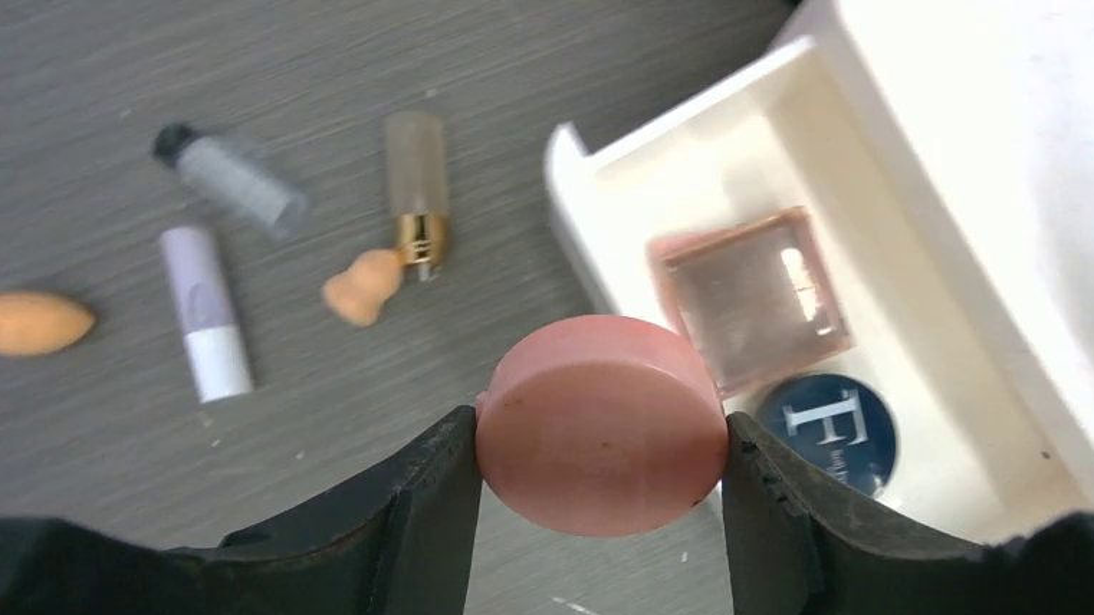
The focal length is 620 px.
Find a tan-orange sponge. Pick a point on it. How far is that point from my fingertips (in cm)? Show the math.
Where the fingertips would meet: pixel (597, 423), depth ≈ 14.9 cm
Tan-orange sponge: pixel (46, 322), depth ≈ 37.7 cm
Forward = object depth − fingertip depth = 37.7 − 14.9 = 22.8 cm
Right of the fingertips ≈ -34.2 cm
Down from the fingertips ≈ -3.4 cm
Distance = √(forward² + right² + down²) = √(22.8² + (-34.2)² + (-3.4)²) = 41.2 cm
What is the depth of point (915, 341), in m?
0.29
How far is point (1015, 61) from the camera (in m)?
0.22
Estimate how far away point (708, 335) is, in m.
0.27
